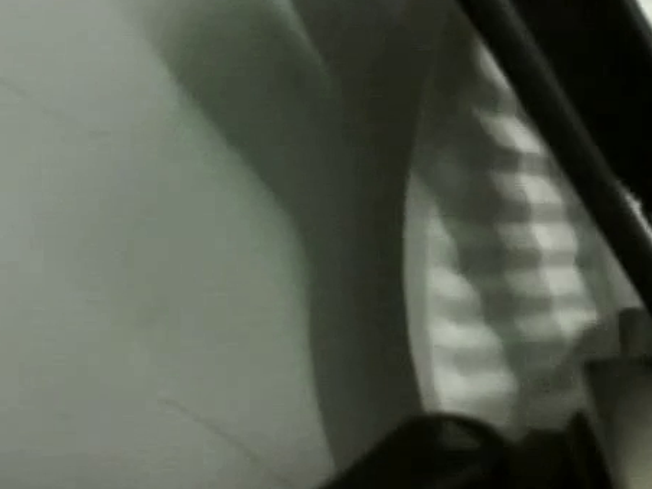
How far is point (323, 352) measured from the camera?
204mm

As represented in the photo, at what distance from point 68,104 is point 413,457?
11.9 centimetres

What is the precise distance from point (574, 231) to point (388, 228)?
0.036 metres

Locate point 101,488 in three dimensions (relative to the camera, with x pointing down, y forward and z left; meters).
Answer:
(0.053, 0.240, 0.048)

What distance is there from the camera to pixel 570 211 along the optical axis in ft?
0.547

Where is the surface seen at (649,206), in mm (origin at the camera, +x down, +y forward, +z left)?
(-5, 146, -46)

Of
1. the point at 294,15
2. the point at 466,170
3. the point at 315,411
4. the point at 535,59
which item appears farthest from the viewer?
the point at 315,411

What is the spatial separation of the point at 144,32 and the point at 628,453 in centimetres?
12.3

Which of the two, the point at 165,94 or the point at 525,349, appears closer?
the point at 525,349

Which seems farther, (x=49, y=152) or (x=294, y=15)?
(x=49, y=152)

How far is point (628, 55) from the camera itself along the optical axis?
135 millimetres

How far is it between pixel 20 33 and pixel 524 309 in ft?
0.352

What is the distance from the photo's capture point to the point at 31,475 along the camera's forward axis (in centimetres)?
24.7

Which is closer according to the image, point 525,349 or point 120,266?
point 525,349

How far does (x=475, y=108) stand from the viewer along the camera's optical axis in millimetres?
156

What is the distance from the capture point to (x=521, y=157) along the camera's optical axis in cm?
16.1

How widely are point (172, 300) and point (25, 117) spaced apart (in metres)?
0.045

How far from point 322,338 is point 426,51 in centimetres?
6.0

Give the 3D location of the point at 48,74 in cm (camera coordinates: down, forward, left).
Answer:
(-3.2, 20.8, 5.1)

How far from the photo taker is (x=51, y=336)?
0.755 ft

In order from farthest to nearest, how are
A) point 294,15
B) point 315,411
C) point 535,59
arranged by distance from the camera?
point 315,411, point 294,15, point 535,59

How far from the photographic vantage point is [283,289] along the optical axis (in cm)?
20.3

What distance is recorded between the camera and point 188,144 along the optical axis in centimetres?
20.1
